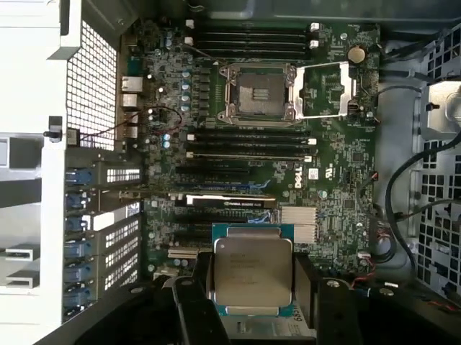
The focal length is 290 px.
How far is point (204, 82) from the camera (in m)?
0.344
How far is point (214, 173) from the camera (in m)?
0.353
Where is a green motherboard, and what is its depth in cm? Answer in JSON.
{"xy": [268, 143], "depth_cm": 34.8}
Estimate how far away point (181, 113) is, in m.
0.351
